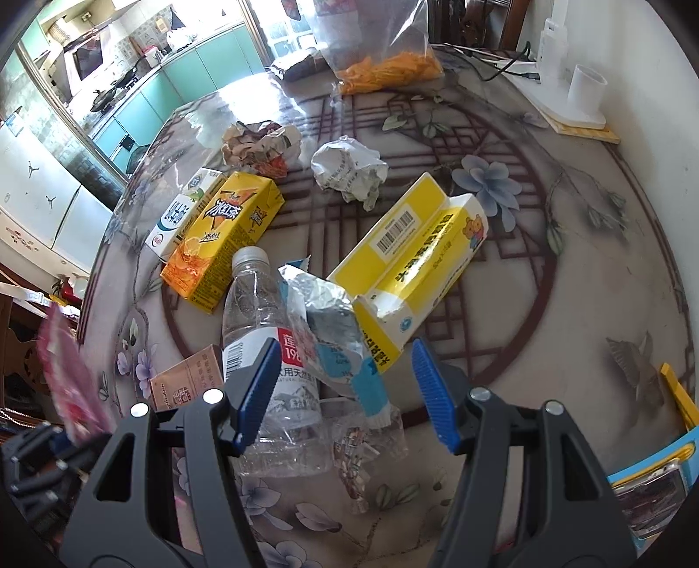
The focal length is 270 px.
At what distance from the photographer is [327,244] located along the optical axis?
228 millimetres

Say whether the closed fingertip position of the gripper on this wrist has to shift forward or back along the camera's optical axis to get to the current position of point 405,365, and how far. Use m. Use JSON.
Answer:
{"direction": "forward", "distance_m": 0.047}

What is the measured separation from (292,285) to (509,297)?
160 mm

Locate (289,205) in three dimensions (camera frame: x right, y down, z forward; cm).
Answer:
(-5.8, -6.8, 25.6)

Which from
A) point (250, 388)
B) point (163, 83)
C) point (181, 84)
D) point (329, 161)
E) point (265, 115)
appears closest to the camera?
point (250, 388)

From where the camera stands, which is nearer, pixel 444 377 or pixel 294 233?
pixel 444 377

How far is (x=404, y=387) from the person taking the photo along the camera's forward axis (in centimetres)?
17.0

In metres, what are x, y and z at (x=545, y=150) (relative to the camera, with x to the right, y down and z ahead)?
(0.235, -0.147, 0.231)

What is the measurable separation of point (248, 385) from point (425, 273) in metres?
0.13

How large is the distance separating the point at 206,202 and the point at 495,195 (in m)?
0.28

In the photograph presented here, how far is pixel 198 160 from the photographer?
34.2 cm

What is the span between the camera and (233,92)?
0.44 m

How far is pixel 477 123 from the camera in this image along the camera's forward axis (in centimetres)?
26.5

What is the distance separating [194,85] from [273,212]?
2.79m

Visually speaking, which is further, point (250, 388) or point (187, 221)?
point (187, 221)

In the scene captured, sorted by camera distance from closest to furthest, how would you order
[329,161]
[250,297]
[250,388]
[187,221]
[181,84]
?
[250,388] < [250,297] < [329,161] < [187,221] < [181,84]

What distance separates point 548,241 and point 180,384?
0.34 m

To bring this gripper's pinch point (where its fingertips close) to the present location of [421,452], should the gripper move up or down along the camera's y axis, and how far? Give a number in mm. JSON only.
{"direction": "down", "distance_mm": 84}

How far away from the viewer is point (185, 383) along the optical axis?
17.4cm

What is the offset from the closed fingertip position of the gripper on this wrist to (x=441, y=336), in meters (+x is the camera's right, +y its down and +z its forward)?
(0.065, 0.008, 0.050)

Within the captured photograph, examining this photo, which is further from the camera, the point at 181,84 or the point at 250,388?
the point at 181,84

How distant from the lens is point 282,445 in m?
0.12

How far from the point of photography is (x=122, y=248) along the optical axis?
0.30 meters

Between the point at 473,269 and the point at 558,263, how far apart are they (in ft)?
0.28

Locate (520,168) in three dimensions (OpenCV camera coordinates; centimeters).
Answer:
(18.3, -11.1, 22.6)

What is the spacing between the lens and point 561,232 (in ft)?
0.62

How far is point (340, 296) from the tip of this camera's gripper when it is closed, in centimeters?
3.1
